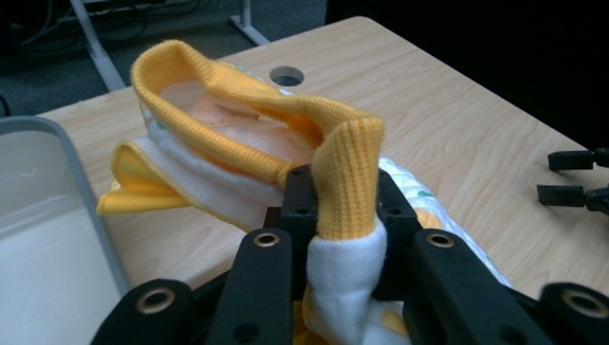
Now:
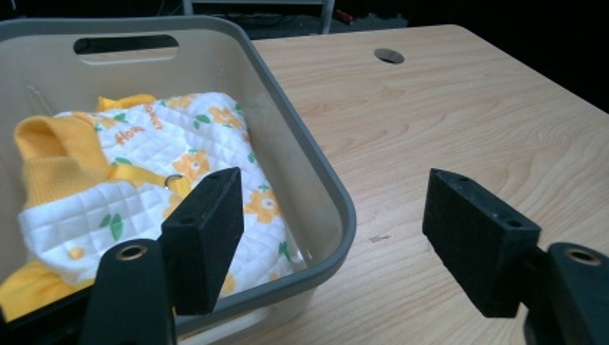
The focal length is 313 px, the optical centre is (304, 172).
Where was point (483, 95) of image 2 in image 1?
[389, 108]
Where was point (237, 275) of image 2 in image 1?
out of view
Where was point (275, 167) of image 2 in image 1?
hidden
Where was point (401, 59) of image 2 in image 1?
[300, 78]
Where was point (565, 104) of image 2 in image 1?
[471, 100]
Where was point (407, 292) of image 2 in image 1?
out of view
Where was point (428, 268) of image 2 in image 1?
out of view
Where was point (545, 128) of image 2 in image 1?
[452, 138]
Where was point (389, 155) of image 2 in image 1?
hidden
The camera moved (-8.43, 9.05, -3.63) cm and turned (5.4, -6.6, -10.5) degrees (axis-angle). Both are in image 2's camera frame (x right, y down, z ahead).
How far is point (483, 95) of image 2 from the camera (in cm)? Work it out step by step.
Same point in image 1: (389, 108)
Lens distortion: small
With the camera's turn undone = (389, 108) rotated by (-5.4, 6.6, 10.5) degrees = (436, 156)
Disparity in y = 156 - 95 = 61 px
Pixels from centre = 156 - 172 = -16 px
Depth = (focal length * move down - pixels from centre * move ahead) / disparity = (313 * 9.05 - (-16) * (-3.63)) / 61 = (2832.65 - 58.08) / 61 = 2774.57 / 61 = 45.5 cm
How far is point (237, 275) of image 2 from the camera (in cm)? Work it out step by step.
Same point in image 1: out of view, so can't triangulate
Depth by eye ~ 17.3 cm
